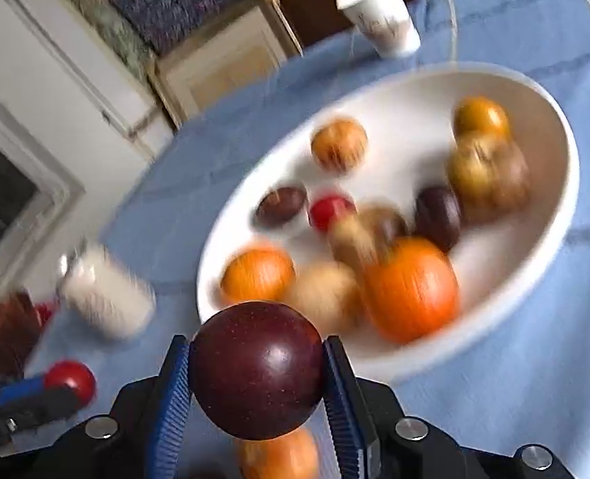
Given 30 cm, is the dark purple plum at pixel x=255, y=367 nearer the camera than that? Answer in JSON.
Answer: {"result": true}
What's the camera's distance to the spot at x=125, y=434, in centimetres? Answer in JSON.
Answer: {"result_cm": 7.3}
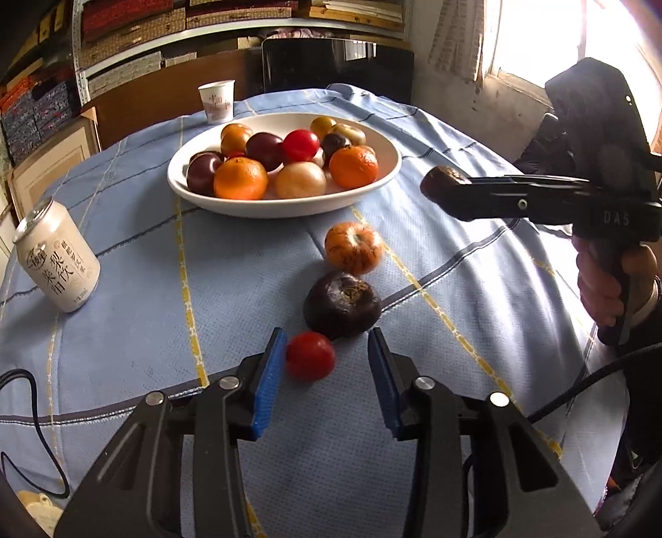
Given 20 cm, is the paper cup at pixel x=217, y=101 nearer the camera than that? Answer in JSON.
Answer: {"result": false}
What's the camera's distance to the orange at pixel x=353, y=247, in centimetres? Answer in JSON.
Answer: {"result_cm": 16.4}
